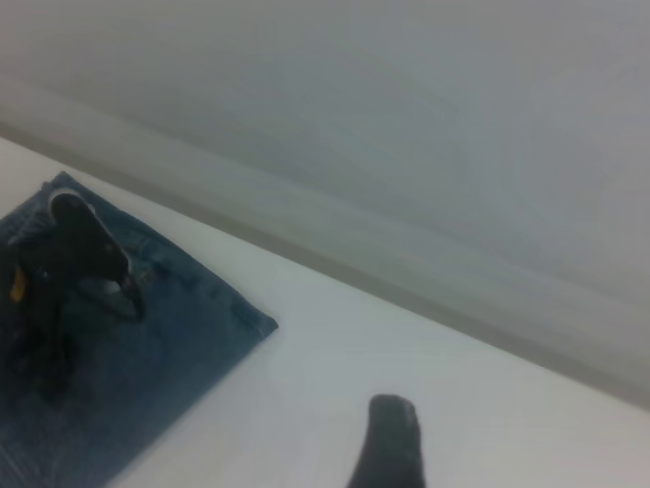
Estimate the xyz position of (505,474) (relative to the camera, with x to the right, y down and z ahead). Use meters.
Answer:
(0.160, 0.206, 0.639)

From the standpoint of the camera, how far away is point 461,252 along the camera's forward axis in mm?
736

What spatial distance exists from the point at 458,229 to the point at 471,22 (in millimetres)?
252

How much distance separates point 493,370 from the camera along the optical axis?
0.69m

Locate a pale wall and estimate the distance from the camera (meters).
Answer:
(421, 106), 0.582 meters

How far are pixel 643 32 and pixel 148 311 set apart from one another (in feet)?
1.55

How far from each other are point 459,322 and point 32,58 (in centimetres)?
52.0

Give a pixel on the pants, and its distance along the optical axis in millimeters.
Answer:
(153, 375), 639 millimeters

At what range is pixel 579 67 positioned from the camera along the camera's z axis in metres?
0.49

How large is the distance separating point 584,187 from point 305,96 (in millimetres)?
247

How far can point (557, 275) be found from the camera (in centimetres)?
70.2

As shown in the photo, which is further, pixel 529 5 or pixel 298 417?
pixel 298 417

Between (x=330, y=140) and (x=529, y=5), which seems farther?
(x=330, y=140)

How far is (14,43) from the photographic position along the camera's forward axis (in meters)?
0.74

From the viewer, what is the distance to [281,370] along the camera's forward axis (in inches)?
26.17

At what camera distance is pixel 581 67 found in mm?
491

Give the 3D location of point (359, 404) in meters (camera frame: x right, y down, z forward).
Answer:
(0.032, 0.148, 0.656)

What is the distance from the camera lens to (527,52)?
497 millimetres
